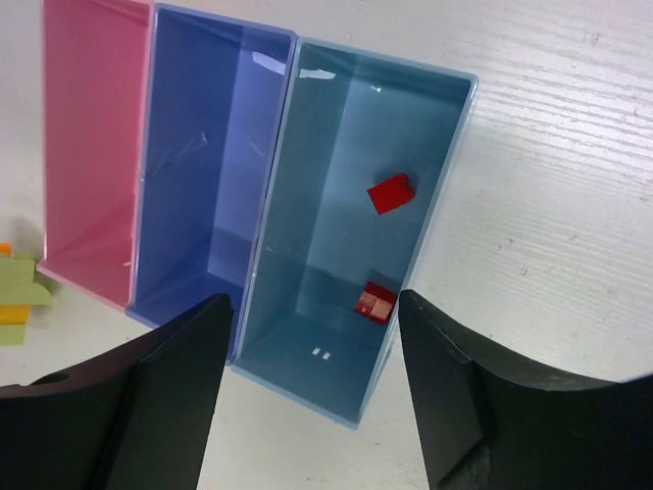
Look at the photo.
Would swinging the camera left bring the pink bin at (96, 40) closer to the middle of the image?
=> Yes
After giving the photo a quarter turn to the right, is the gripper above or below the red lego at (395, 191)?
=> Above
